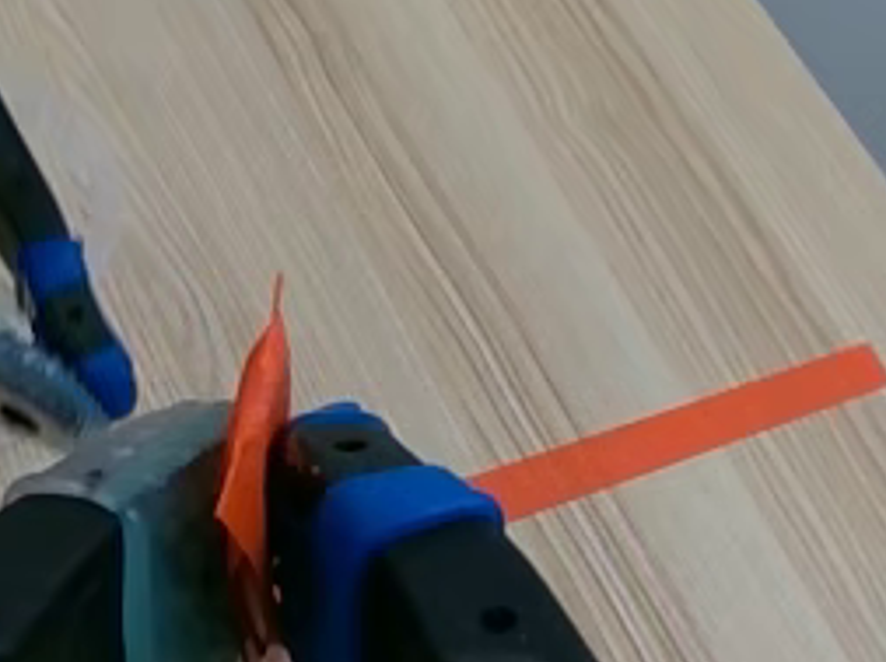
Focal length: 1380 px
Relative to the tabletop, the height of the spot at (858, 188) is 0.000 m.
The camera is 0.405 m above the tabletop.
